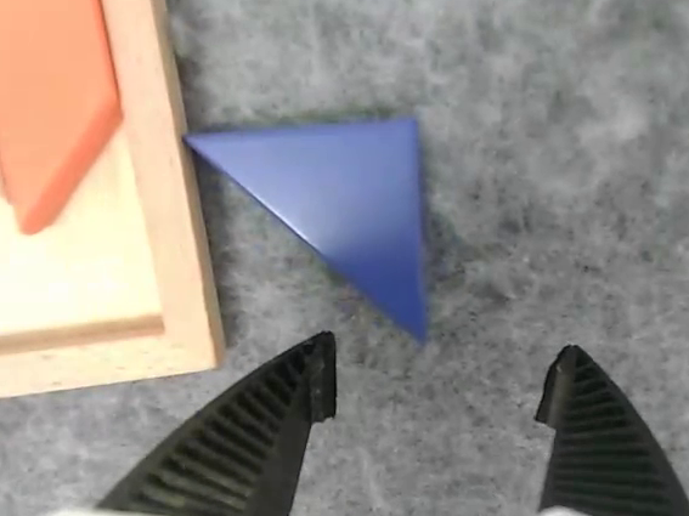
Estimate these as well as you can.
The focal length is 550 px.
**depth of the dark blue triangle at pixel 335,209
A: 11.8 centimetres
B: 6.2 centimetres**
A

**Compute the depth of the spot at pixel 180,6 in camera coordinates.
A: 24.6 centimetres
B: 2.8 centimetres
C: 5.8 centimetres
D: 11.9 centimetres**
D

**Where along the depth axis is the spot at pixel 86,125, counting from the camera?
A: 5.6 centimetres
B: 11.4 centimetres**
B

